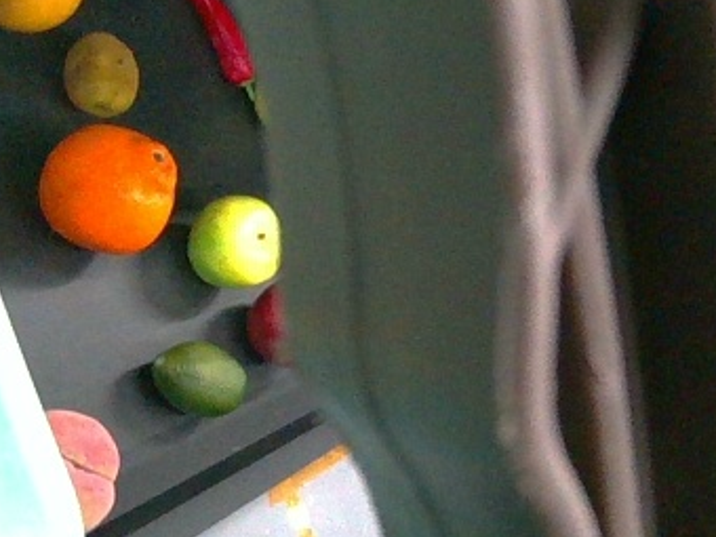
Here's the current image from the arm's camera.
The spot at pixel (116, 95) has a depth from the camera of 66.9 cm.
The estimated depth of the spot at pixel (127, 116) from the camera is 71.0 cm.
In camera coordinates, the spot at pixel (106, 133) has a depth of 60.7 cm.
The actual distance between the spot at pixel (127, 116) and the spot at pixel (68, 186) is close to 13.9 cm.
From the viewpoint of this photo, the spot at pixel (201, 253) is 71.1 cm away.
